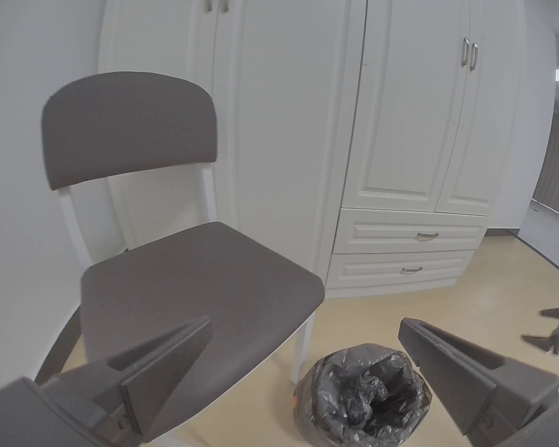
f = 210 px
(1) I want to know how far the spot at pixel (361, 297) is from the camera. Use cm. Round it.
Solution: approx. 87 cm
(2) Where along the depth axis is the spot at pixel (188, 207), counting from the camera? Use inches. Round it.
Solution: approx. 25 in
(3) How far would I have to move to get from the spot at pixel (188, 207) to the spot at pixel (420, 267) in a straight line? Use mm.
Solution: approx. 972 mm
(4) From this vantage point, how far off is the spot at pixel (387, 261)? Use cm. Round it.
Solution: approx. 77 cm
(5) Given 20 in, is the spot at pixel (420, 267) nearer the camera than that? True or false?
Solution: false
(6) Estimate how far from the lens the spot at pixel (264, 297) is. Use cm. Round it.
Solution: approx. 32 cm
